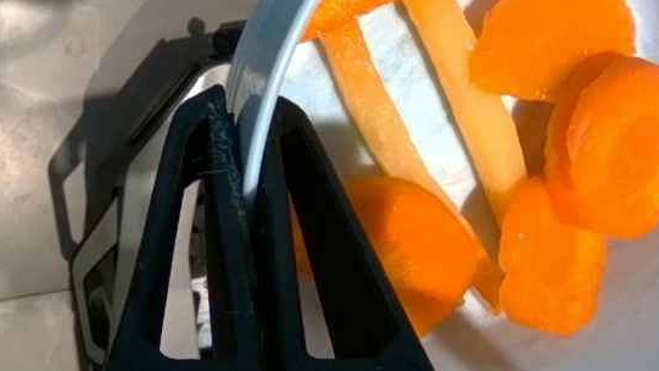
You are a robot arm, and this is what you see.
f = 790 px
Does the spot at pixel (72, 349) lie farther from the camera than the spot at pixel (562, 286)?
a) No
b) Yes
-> b)
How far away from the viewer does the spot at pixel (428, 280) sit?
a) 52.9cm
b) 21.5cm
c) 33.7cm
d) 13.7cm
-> d)
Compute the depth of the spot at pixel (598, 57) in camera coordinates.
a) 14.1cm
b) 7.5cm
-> a)
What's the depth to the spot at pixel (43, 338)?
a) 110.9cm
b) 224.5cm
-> a)
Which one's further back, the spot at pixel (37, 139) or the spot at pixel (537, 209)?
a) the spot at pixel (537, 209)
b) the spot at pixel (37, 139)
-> b)
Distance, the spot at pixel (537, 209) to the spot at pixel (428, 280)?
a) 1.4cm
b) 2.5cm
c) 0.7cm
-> b)
